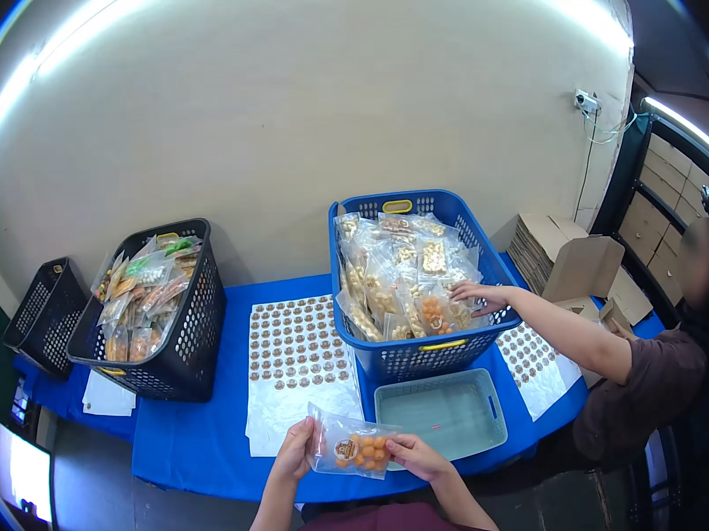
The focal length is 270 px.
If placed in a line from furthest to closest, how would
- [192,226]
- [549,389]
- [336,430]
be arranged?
[192,226], [549,389], [336,430]

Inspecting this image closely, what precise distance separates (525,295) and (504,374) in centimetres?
38.0

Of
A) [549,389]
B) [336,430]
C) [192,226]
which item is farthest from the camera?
[192,226]

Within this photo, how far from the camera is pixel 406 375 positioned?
0.671m

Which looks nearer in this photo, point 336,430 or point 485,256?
point 336,430

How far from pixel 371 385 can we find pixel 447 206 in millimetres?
628

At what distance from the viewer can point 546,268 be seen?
0.895m

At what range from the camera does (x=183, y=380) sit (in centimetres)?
55.9

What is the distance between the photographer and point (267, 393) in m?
0.704

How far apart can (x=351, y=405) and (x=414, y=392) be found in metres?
0.180

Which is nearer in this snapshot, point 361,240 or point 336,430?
point 336,430

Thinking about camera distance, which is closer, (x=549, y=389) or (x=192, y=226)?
(x=549, y=389)

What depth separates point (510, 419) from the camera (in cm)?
53.9

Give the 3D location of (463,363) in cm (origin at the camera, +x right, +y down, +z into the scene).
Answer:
(29.7, 26.4, 66.0)

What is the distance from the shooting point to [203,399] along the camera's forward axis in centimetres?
64.9

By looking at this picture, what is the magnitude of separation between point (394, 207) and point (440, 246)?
220 millimetres

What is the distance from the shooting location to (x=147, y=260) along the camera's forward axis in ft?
2.150

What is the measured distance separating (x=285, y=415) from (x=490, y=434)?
56.9 centimetres

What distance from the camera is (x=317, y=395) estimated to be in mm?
706

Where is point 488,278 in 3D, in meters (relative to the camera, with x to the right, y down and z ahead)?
(0.380, 0.037, 0.703)

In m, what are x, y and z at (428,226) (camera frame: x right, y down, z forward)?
(0.238, -0.125, 0.849)

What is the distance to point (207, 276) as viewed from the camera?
0.744 metres

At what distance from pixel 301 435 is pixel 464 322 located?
496 millimetres
